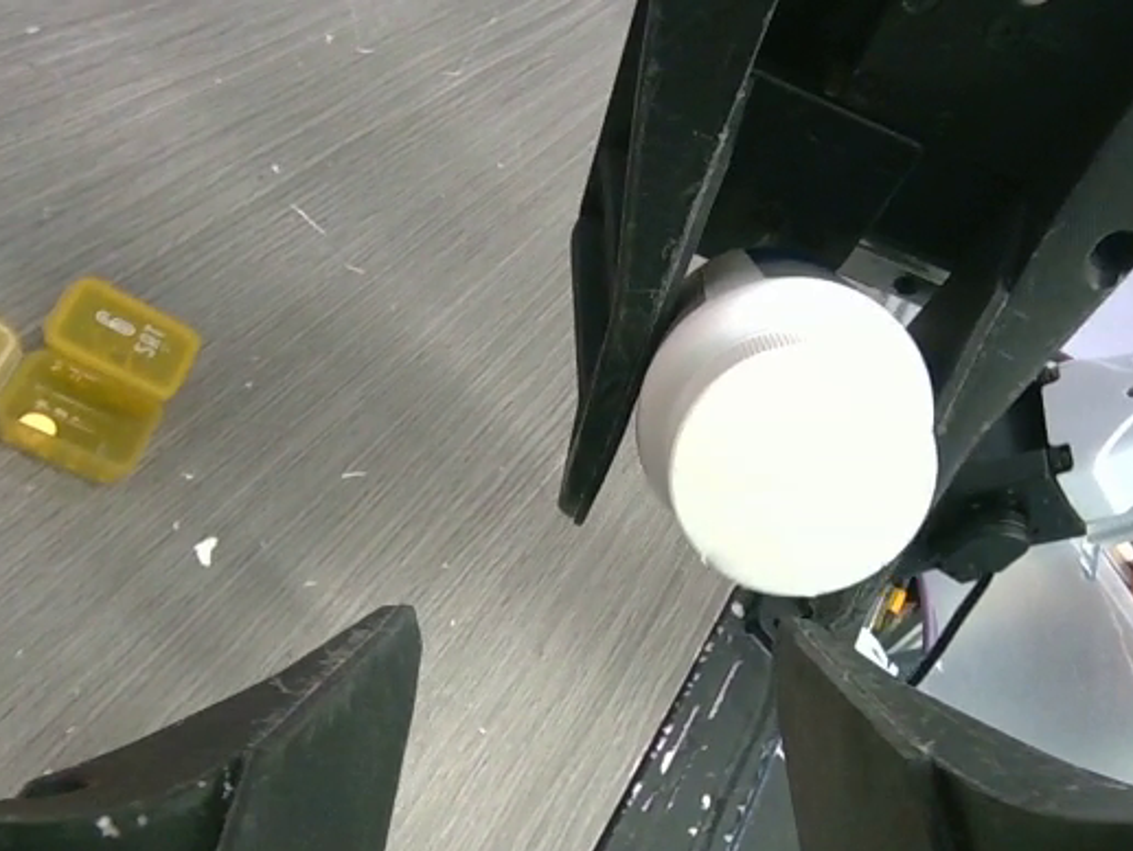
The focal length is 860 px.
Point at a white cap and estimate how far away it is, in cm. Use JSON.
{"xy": [787, 448], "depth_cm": 12.1}
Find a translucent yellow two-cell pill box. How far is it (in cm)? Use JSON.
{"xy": [75, 404], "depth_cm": 26.3}
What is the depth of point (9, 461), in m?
0.265
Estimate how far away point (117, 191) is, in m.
0.312
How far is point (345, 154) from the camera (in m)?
0.382
